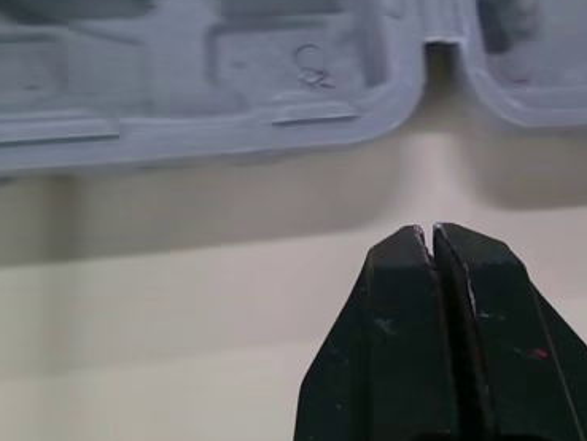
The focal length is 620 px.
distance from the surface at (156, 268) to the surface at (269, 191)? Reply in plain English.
The surface at (156, 268) and the surface at (269, 191) are 27 mm apart.

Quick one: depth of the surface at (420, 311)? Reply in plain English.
The surface at (420, 311) appears at a camera distance of 70 mm.

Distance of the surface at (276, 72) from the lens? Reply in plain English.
The estimated depth of the surface at (276, 72) from the camera is 129 mm.

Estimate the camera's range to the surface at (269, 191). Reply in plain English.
The surface at (269, 191) lies at roughly 132 mm from the camera.

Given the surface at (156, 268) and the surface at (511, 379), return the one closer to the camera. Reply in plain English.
Of the surface at (511, 379) and the surface at (156, 268), the one nearer the lens is the surface at (511, 379).

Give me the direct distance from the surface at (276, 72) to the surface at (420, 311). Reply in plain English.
Taking depth into account, the surface at (276, 72) and the surface at (420, 311) are 74 mm apart.

